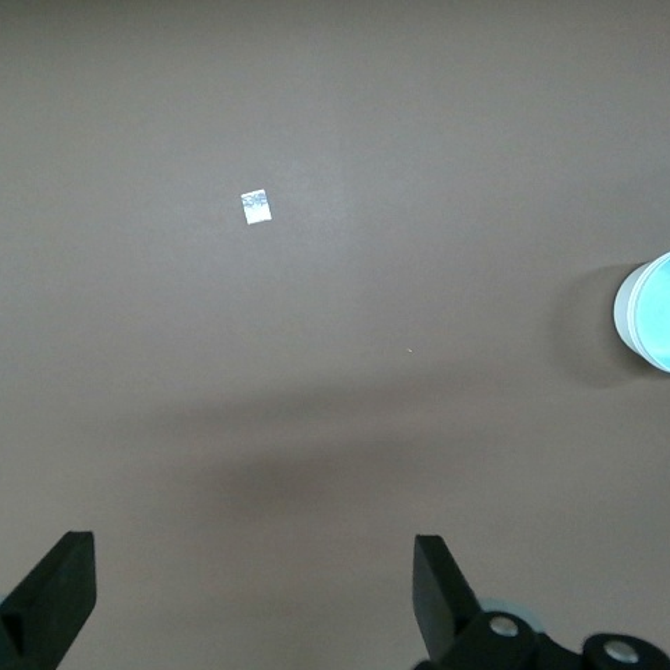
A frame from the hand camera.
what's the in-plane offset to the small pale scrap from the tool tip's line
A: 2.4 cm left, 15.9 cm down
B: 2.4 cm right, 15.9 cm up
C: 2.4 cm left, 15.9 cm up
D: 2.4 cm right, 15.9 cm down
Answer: C
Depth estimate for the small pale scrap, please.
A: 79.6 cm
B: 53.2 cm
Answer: B
